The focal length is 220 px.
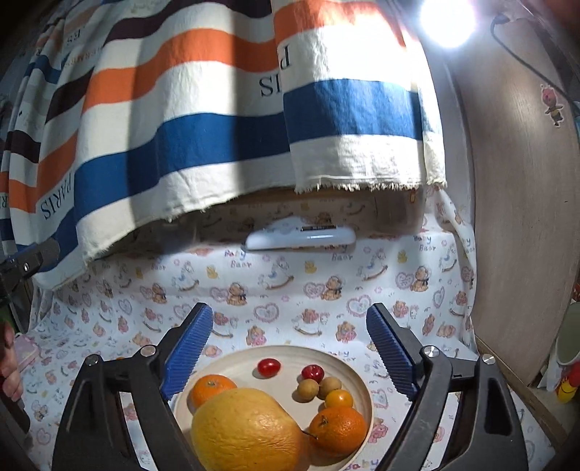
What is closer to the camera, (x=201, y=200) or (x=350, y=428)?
(x=350, y=428)

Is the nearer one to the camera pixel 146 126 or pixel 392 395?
pixel 392 395

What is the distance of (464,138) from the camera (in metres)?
0.242

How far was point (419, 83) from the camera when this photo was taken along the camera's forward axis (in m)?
0.172

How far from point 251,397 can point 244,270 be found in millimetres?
181

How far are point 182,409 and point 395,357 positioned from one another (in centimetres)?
21.1

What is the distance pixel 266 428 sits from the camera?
0.314 feet

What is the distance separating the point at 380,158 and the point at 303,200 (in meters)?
0.217

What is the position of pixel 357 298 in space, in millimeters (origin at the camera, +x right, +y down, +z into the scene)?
(95, 76, 296)

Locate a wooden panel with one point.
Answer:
[522, 217]

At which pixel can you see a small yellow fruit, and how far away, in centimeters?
(339, 398), 16.8 centimeters

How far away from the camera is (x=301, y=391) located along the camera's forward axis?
19.3 centimetres

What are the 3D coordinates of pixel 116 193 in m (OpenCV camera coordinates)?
(-0.217, -0.064, 0.211)

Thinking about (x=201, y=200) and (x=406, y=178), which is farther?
(x=201, y=200)

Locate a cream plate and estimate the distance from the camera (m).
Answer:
(345, 375), 0.212 m

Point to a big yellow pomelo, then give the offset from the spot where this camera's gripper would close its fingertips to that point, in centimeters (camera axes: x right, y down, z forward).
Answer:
(246, 431), offset (-2.6, 7.0, -3.8)

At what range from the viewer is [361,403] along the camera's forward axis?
0.168 meters

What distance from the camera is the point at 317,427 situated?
13.1cm

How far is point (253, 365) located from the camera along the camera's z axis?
24.6cm

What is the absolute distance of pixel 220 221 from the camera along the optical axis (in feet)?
1.291

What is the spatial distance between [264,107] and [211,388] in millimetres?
358
